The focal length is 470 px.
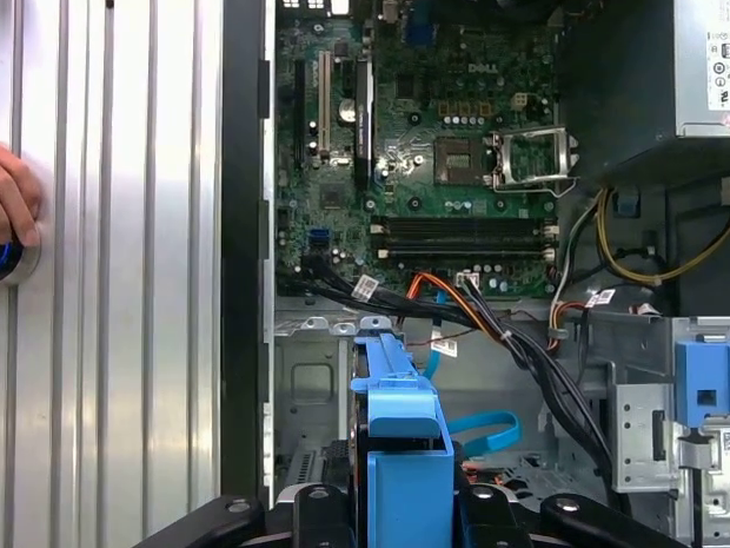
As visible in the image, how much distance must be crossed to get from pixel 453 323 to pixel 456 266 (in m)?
0.06

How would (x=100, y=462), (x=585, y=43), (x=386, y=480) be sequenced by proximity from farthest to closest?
(x=100, y=462), (x=585, y=43), (x=386, y=480)

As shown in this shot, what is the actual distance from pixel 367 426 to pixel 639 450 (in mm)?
218

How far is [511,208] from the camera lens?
41.0cm

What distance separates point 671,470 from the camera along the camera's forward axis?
259 mm

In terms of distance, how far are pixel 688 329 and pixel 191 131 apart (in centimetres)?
40.9

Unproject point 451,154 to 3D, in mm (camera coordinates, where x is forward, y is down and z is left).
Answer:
(409, -103, -75)

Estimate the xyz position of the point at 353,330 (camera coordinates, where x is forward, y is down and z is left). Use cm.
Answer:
(25.9, 3.1, 0.6)

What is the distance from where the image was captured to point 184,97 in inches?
16.68

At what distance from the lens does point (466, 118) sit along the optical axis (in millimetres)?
405

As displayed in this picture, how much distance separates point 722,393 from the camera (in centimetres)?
25.2

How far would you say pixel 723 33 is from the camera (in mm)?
275

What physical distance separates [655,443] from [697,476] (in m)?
0.03

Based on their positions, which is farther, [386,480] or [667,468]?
[667,468]

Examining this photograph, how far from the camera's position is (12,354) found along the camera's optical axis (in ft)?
1.33

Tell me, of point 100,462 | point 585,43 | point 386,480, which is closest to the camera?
point 386,480

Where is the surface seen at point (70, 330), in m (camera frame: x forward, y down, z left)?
(0.409, 0.050, 0.262)

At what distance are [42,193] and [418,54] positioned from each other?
14.05 inches

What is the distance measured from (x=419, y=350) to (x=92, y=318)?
290mm

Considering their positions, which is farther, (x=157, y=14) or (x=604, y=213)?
(x=157, y=14)

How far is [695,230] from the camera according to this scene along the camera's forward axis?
1.277 ft

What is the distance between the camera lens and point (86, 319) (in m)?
0.41
